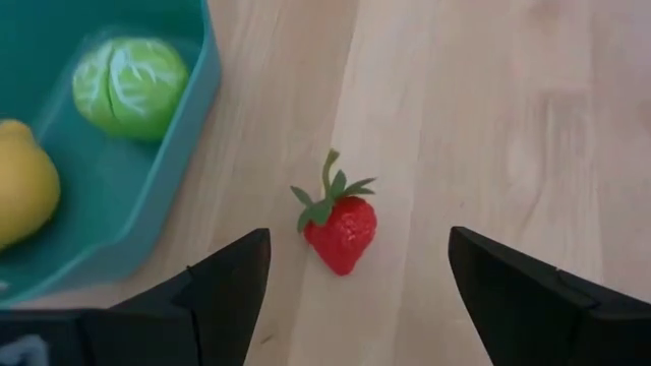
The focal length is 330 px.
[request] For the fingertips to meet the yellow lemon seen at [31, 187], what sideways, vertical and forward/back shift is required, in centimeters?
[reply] Left: 13.6 centimeters, up: 0.6 centimeters, forward: 3.3 centimeters
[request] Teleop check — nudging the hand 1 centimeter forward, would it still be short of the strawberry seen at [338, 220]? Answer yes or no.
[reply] Yes
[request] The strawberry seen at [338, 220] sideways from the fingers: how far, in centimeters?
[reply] Left: 0.6 centimeters
